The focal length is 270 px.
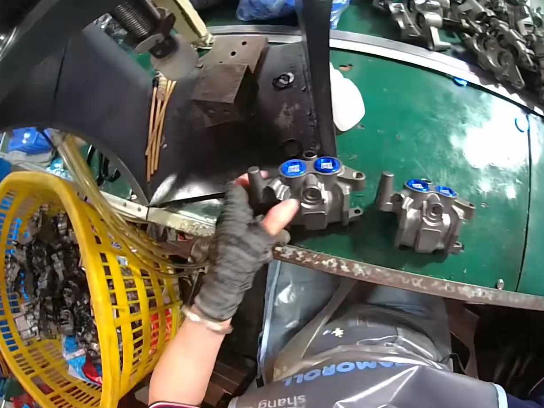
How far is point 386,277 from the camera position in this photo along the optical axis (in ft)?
0.901

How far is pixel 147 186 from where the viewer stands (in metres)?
0.333

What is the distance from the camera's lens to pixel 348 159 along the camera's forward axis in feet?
1.009

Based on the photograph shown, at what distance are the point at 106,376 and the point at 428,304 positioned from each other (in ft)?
1.757

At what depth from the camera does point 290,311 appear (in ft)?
1.428

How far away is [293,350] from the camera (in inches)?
13.52

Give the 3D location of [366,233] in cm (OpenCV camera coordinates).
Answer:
(10.6, 3.3, 28.9)

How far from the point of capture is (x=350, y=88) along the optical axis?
270 millimetres

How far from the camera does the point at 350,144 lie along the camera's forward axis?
30.9 cm

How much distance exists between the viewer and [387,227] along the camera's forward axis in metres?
0.284

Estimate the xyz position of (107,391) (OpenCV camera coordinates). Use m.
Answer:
(-0.225, 0.246, 0.249)

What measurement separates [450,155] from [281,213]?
0.225m

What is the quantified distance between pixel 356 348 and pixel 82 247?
370mm

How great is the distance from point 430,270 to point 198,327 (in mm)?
261

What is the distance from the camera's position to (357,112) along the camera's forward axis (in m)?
0.297

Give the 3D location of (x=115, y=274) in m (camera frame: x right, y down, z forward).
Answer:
(-0.234, 0.102, 0.345)

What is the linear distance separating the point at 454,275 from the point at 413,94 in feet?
0.765

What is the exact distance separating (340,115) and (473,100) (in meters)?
0.207
